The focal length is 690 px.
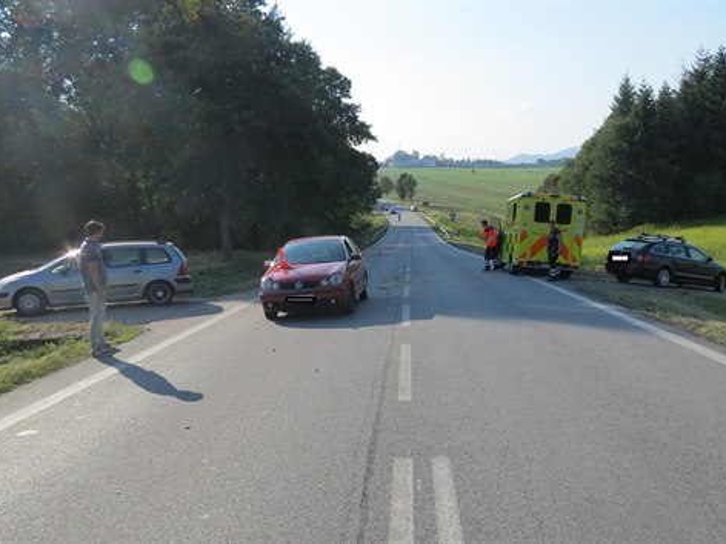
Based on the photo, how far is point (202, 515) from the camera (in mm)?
4125

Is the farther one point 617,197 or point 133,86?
point 617,197

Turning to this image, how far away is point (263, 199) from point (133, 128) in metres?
6.38

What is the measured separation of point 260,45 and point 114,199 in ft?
58.0

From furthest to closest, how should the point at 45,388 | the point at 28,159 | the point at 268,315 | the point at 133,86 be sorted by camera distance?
the point at 28,159 > the point at 133,86 > the point at 268,315 > the point at 45,388

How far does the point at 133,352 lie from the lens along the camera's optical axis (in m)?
10.3

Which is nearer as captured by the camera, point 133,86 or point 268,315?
point 268,315

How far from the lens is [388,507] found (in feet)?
13.4

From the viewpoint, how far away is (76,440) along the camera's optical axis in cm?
582

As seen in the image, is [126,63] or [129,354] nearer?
[129,354]

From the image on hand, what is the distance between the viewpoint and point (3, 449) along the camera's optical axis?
5678 mm

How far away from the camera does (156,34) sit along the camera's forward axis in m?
28.8

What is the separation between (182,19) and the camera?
29.1 meters

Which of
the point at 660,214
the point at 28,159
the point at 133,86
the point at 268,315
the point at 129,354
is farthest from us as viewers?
the point at 660,214

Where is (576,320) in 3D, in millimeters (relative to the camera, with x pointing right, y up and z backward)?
(3732, -849, -11833)

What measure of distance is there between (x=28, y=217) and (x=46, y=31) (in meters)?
10.5

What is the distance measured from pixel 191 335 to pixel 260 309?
11.8ft

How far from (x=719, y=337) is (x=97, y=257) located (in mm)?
9190

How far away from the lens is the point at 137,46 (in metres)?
29.5

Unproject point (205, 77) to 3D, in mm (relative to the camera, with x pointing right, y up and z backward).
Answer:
(-6626, 8210, -29424)

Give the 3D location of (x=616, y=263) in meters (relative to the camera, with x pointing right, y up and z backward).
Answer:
(8.77, 0.29, -23.34)

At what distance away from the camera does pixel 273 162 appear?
33.3m

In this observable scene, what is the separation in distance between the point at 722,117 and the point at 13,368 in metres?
65.9
